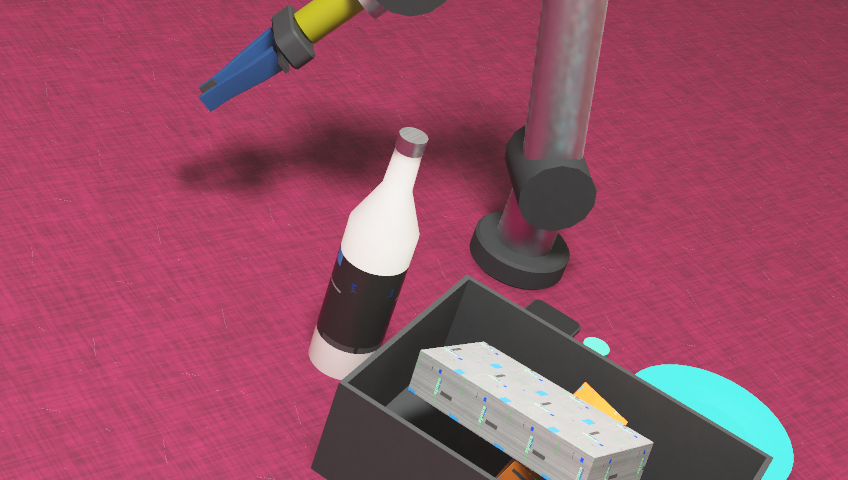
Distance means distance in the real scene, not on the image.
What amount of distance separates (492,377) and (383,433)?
13.3 centimetres

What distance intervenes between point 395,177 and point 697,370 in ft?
1.690

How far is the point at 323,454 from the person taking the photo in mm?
1425

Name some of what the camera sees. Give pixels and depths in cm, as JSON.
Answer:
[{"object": "bottle", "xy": [370, 265], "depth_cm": 147.2}]

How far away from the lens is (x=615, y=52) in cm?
242.7

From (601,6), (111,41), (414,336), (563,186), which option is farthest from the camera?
(111,41)

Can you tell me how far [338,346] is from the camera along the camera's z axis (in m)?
1.537

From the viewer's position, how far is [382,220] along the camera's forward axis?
1453 millimetres

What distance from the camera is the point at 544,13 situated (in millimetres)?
1617

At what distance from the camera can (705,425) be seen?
1488mm

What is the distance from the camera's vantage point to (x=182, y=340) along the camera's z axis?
1.542 meters

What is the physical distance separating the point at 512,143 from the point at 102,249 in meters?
0.518

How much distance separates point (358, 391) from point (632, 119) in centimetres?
101.6

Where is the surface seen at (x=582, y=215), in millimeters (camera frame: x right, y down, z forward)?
(194, -30, 1744)

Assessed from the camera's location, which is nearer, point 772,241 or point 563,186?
point 563,186

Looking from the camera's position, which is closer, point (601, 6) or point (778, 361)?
point (601, 6)

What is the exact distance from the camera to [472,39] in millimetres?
2316

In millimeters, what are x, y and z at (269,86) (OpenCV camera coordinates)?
(-219, -217, 2019)
